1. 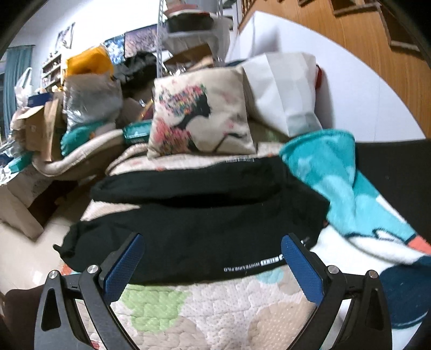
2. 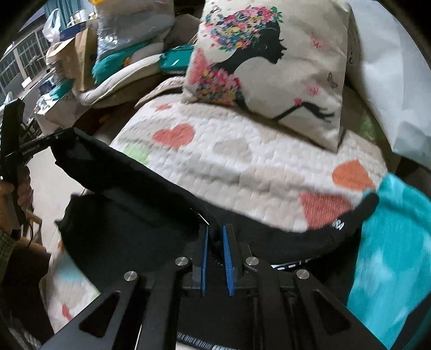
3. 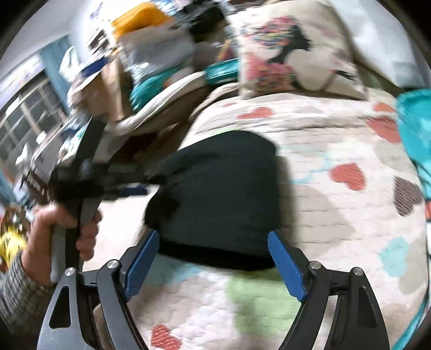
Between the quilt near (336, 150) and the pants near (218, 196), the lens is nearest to the pants.
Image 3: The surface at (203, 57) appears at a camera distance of 26.4 inches.
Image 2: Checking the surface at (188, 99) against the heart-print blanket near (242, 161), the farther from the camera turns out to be the surface at (188, 99).
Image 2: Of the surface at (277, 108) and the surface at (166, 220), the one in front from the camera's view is the surface at (166, 220).
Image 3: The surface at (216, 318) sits 5.5 inches from the camera.
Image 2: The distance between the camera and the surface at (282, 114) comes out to 10.1 inches.
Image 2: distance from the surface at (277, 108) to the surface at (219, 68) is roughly 5.5 inches
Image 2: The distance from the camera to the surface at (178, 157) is 11.3 inches.
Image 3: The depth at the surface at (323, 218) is 6.8 inches.
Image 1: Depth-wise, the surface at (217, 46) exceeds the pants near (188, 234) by 20.0 inches.
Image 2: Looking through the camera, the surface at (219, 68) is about 10.5 inches away.
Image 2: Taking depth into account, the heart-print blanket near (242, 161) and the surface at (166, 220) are 5.9 inches apart.
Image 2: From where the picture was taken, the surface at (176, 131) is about 13.0 inches away.
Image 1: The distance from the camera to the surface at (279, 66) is 17.7 inches.
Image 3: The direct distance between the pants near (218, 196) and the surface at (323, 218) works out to 5.4 inches.
